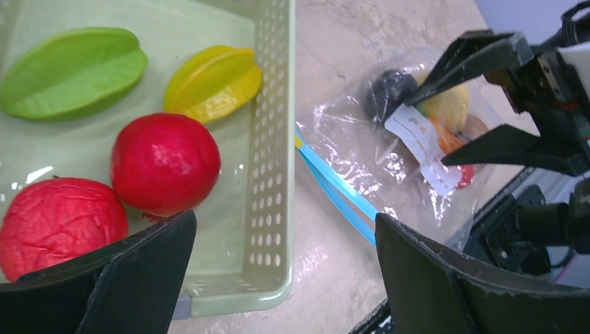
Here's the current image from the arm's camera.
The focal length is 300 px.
Which word wrongly describes where the wrinkled red fruit at <64, 218> is relative to the smooth red fruit at <165, 158>, left or right? Answer in JSON.
=> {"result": "right"}
If the photo were mistakenly rotated 180 degrees and then flipped top-to-bottom, which side of centre would the wrinkled red fruit at <64, 218> be on, right or left? Answer in JSON.
=> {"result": "right"}
If you stood beside the camera facing the same way as the lens, which side is the smooth red fruit at <165, 158> on, left or right? Answer in JSON.
=> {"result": "left"}
